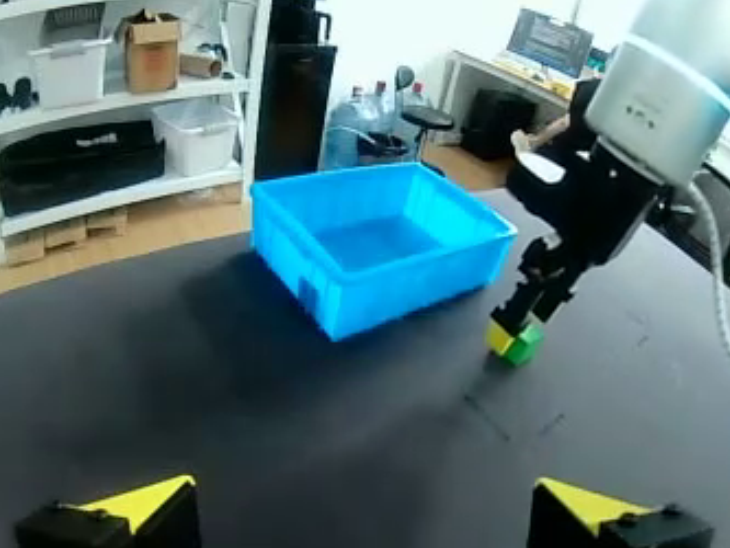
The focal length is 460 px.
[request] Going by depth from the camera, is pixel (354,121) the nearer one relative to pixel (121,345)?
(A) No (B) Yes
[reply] A
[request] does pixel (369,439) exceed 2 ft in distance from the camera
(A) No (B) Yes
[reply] A
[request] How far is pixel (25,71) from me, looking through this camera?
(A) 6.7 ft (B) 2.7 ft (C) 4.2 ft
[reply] C
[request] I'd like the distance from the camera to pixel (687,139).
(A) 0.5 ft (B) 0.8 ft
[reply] B
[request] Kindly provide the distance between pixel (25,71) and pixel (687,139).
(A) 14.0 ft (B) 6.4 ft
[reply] B
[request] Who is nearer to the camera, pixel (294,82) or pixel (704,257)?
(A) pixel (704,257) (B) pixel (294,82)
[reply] A
